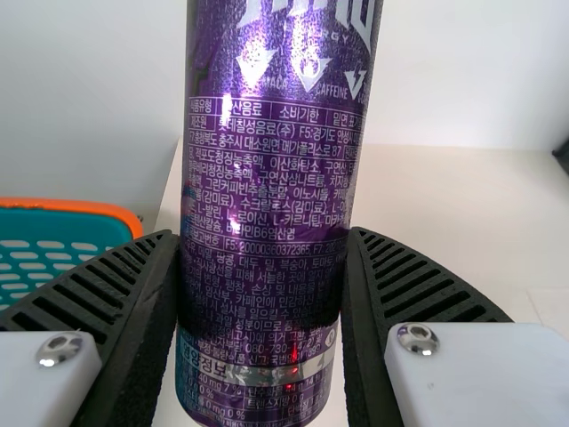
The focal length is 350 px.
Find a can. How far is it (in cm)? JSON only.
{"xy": [268, 178], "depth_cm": 9.0}
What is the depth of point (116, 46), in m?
0.346
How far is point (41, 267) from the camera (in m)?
0.350
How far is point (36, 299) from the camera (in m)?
0.081
